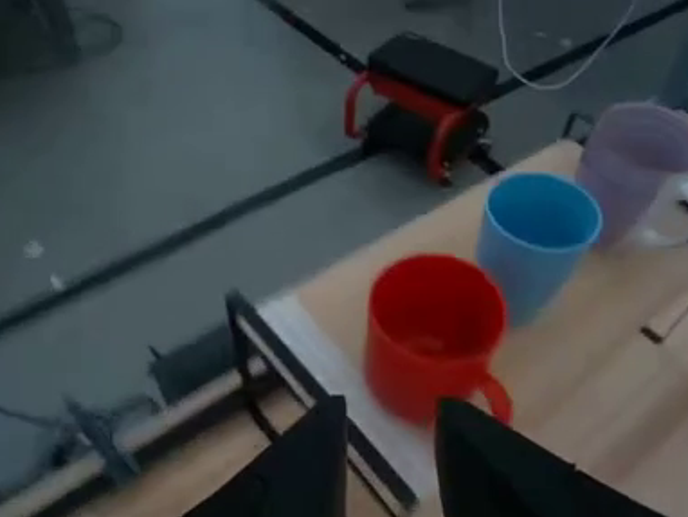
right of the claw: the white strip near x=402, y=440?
yes

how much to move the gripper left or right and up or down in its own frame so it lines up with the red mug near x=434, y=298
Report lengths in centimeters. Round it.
5 cm to the right; 6 cm down

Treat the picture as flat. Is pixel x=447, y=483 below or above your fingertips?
below

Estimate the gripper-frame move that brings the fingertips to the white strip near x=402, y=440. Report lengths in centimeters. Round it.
3 cm to the right; 15 cm down; 25 cm forward

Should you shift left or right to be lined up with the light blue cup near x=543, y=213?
right

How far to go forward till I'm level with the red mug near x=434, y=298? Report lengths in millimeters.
about 282 mm

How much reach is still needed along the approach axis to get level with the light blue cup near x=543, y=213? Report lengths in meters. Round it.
about 0.34 m

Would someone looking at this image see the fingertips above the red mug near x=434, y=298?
no

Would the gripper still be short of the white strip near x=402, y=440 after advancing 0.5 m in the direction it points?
no

